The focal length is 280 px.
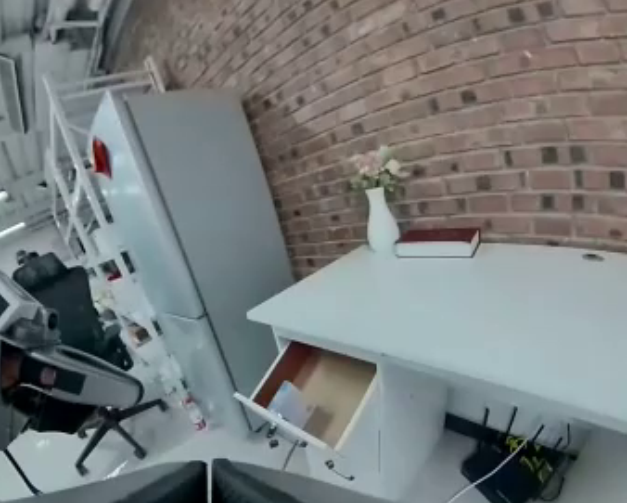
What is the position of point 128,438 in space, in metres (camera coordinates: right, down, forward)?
(-0.994, 1.073, 1.114)

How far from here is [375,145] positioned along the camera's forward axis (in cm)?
110.2

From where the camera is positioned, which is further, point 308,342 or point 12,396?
point 308,342

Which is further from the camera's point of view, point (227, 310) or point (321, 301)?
point (227, 310)

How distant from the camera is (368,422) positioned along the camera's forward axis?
0.621 meters

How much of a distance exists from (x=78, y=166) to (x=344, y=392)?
1.605 metres

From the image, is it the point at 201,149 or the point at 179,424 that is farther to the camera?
the point at 179,424

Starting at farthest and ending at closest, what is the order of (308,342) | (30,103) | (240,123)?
(30,103)
(240,123)
(308,342)

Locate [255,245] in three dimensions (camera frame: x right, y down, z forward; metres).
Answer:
(-0.261, -0.030, 1.289)

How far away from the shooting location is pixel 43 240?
3420 millimetres

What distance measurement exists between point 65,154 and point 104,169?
1173mm

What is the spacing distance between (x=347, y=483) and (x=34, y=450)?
239.3 cm

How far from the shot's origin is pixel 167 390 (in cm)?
153.5

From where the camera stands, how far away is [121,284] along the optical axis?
1580mm

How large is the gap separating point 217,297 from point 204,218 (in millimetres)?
339

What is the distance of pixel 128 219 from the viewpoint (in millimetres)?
1094

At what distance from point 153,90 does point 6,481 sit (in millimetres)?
2990

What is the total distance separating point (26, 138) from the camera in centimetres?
248.7

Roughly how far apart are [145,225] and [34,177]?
4.796 m

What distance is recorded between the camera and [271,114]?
1.313 metres

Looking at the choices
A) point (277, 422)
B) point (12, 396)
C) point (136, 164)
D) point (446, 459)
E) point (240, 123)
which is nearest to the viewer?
point (12, 396)

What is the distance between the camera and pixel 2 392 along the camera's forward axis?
107mm

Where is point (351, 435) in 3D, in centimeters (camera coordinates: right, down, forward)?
(11.0, 38.9, 55.7)
